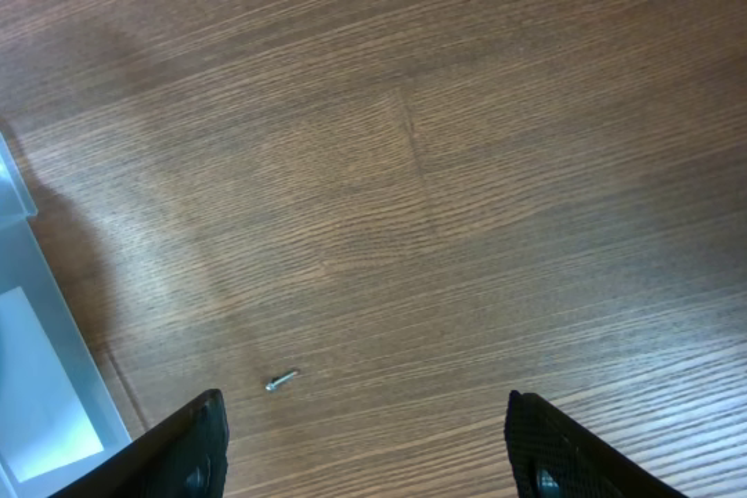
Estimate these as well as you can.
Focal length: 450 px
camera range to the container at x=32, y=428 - 30.1 cm
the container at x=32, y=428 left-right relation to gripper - left
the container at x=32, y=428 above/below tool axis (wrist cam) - 16.5 cm down
